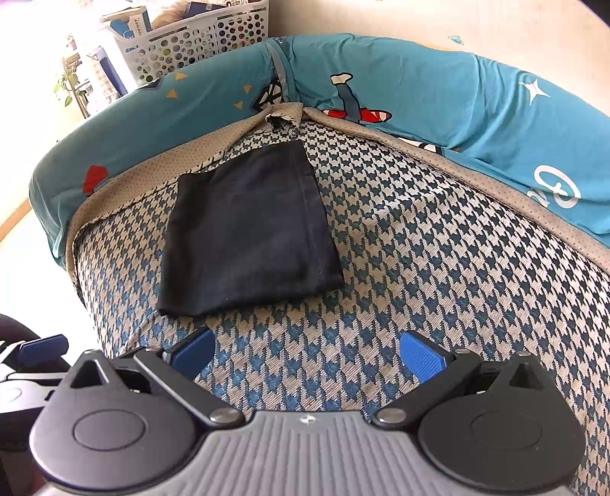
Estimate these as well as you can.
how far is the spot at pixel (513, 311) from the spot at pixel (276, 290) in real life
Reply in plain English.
Roughly 0.236 metres in a straight line.
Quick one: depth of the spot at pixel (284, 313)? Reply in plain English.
I'd estimate 0.267 metres.
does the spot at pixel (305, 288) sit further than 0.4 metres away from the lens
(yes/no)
no
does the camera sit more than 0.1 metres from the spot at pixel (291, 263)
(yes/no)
yes
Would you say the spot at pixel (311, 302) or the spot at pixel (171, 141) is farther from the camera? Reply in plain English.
The spot at pixel (171, 141) is the farther one.
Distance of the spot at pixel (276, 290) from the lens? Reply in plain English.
Around 0.262 metres.
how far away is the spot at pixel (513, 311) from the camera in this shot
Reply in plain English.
About 0.225 metres from the camera.
